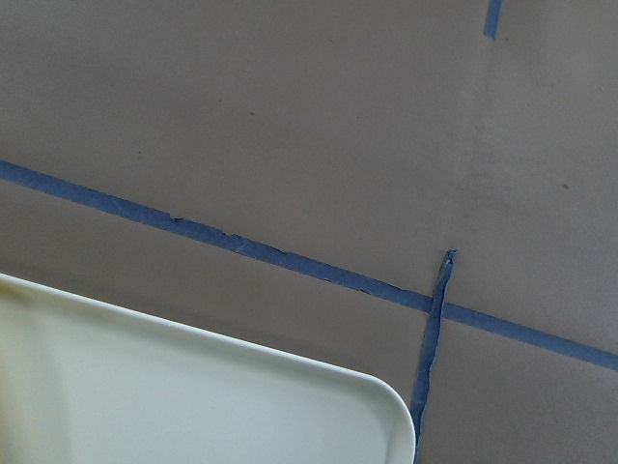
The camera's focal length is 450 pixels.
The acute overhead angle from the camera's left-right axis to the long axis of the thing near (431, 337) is 76 degrees.
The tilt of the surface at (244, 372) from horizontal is 2 degrees.
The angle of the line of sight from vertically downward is 18 degrees.
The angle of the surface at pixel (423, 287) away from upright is 90 degrees.
